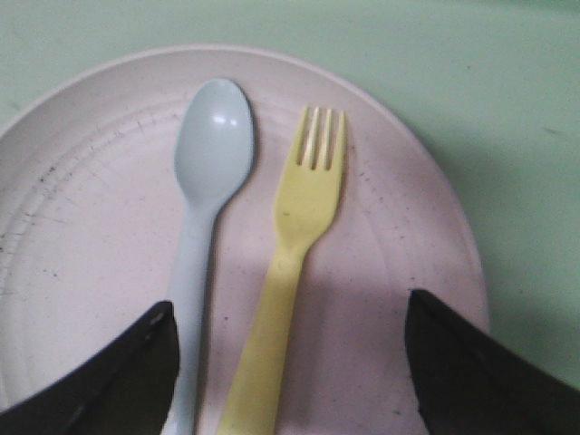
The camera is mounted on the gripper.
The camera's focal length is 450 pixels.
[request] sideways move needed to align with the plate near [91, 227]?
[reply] 8.4 cm to the left
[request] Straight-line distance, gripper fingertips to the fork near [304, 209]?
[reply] about 7.1 cm
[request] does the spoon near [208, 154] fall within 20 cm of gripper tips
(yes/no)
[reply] yes
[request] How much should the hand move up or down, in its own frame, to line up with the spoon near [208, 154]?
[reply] 2.7 cm up
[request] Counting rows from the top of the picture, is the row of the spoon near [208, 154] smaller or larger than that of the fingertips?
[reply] smaller
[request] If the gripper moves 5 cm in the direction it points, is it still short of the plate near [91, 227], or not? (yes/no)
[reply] yes
